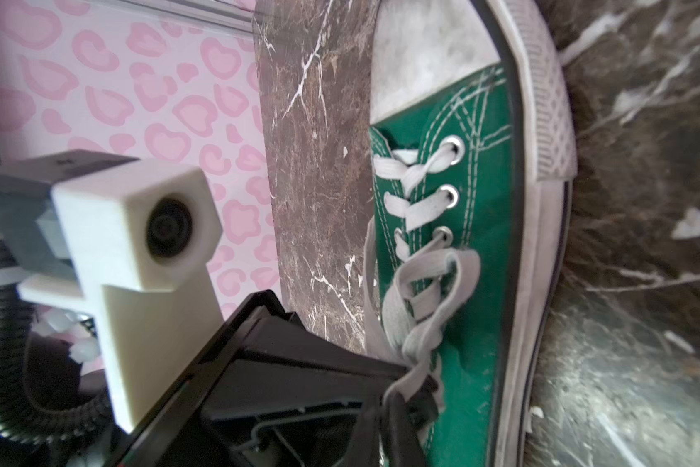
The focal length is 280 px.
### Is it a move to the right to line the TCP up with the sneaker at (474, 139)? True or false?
True.

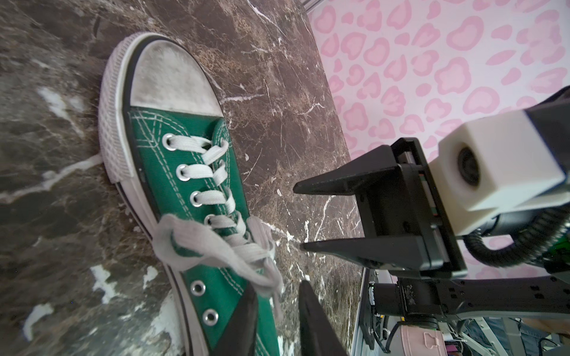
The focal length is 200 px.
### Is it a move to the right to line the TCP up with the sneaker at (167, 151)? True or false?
False.

